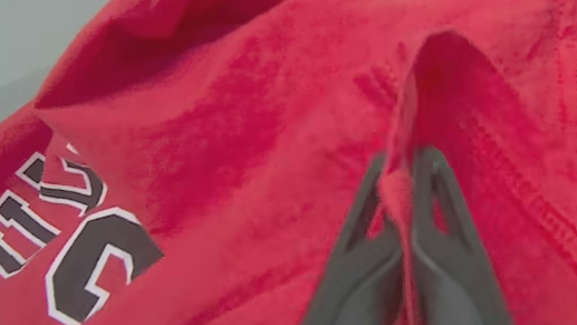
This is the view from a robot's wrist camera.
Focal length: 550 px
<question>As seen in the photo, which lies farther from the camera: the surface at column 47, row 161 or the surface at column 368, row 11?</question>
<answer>the surface at column 47, row 161</answer>
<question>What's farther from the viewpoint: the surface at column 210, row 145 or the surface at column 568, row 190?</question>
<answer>the surface at column 210, row 145</answer>
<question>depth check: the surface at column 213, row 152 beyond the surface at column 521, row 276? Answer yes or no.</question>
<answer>yes</answer>
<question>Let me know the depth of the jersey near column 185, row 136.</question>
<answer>around 17.1 cm</answer>
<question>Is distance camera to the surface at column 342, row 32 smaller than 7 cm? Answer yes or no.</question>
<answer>no</answer>
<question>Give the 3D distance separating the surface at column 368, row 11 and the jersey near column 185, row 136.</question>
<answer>around 6.6 cm</answer>
